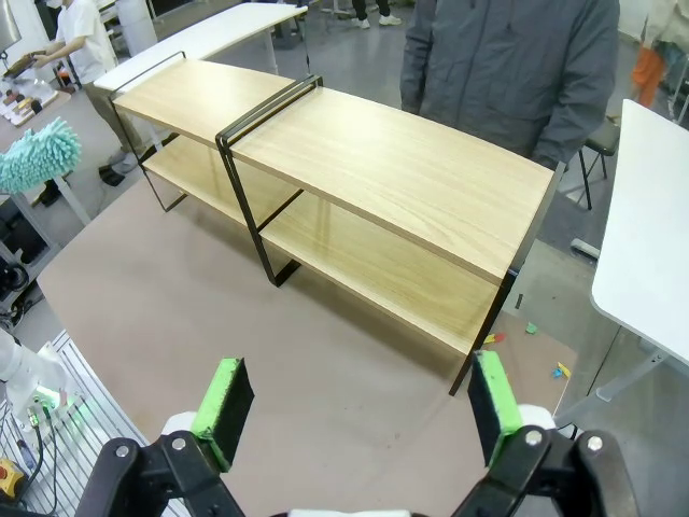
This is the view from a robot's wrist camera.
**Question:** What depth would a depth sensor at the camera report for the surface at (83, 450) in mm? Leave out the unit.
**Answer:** 701

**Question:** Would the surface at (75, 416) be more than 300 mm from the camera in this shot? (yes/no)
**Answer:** yes

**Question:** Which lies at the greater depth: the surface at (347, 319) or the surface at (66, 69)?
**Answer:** surface at (66, 69)

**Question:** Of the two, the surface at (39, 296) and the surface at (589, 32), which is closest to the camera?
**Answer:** surface at (589, 32)

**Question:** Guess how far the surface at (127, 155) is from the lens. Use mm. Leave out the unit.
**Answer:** 2628

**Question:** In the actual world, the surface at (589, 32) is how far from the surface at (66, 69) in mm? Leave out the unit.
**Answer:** 6088

